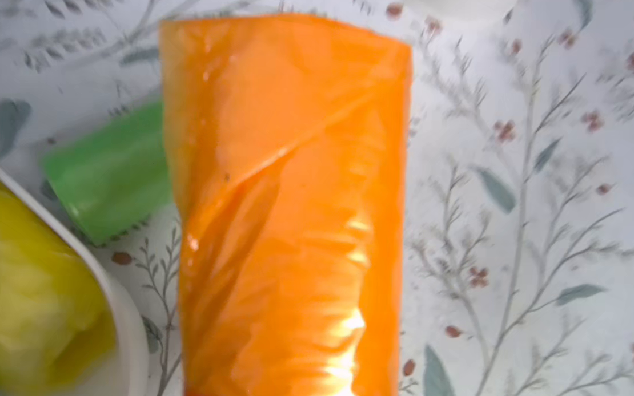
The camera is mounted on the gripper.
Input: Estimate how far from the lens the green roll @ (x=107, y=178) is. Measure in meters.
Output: 0.152 m
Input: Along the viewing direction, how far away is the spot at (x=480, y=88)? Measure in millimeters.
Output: 257 mm
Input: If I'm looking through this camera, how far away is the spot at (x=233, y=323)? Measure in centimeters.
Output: 5.9 cm
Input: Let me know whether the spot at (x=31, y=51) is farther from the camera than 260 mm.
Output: no
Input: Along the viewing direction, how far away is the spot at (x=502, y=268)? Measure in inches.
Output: 8.8 in
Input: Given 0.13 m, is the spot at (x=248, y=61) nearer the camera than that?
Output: yes
